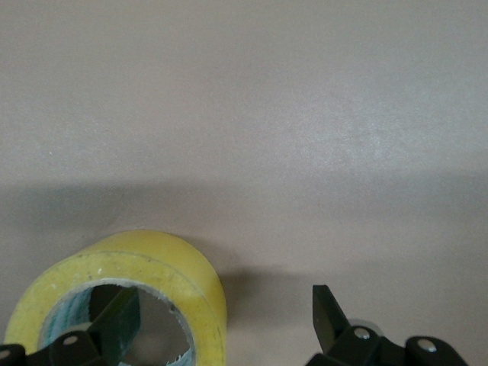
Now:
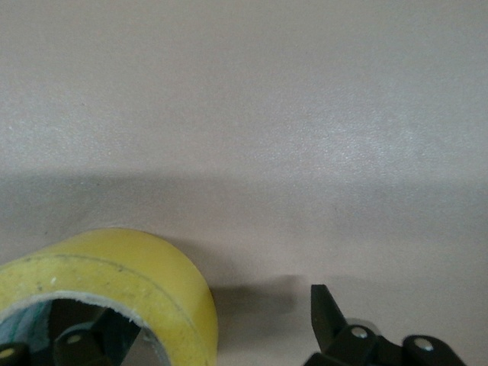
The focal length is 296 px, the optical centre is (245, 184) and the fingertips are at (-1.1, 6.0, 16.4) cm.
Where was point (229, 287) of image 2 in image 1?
[234, 273]
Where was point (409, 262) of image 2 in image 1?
[383, 246]
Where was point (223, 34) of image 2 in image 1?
[217, 66]
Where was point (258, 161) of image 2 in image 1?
[252, 169]
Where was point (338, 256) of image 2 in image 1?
[323, 244]
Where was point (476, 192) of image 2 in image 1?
[435, 185]
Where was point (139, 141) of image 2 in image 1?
[154, 158]
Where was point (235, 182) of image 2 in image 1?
[234, 187]
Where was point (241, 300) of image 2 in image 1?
[244, 284]
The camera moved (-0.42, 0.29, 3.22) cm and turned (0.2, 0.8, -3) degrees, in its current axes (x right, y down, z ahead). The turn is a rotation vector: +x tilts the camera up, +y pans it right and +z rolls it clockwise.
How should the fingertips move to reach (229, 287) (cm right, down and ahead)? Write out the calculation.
Same point in image 1: (234, 273)
Lens distortion: small
Corrected for the turn = (234, 273) rotated by (-0.2, -0.8, 3) degrees = (225, 273)
Parallax in y = 273 - 287 = -14 px
Pixels from centre = 273 - 184 = 89 px
Depth = (focal length * move down - pixels from centre * move ahead) / parallax = (296 * 0.29 - 89 * 3.22) / (-14) = (85.84 - 286.58) / (-14) = -200.74 / (-14) = 14.3 cm
Right of the camera = (x - centre x) * depth / focal length = (229 - 245) * 14.3 / 296 = -0.8 cm
Down from the camera = (y - centre y) * depth / focal length = (287 - 184) * 14.3 / 296 = 5.0 cm
From the fingertips = (right, down, depth) - fingertips = (-0.8, 5.0, 14.3) - (-1.1, 6.0, 16.4) = (0.3, -1.0, -2.1) cm
Between the fingers? maybe
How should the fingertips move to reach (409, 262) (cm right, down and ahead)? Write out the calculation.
Same point in image 1: (383, 246)
Lens distortion: small
Corrected for the turn = (383, 246) rotated by (-0.2, -0.8, 3) degrees = (375, 254)
Parallax in x = 375 - 409 = -34 px
Pixels from centre = 375 - 245 = 130 px
Depth = (focal length * move right - pixels from centre * move ahead) / parallax = (296 * (-0.42) - 130 * 3.22) / (-34) = (-124.32 - 418.6) / (-34) = -542.92 / (-34) = 16.0 cm
Right of the camera = (x - centre x) * depth / focal length = (409 - 245) * 16.0 / 296 = 8.9 cm
Down from the camera = (y - centre y) * depth / focal length = (262 - 184) * 16.0 / 296 = 4.2 cm
From the fingertips = (right, down, depth) - fingertips = (8.9, 4.2, 16.0) - (-1.1, 6.0, 16.4) = (10.0, -1.8, -0.4) cm
Between the fingers? no
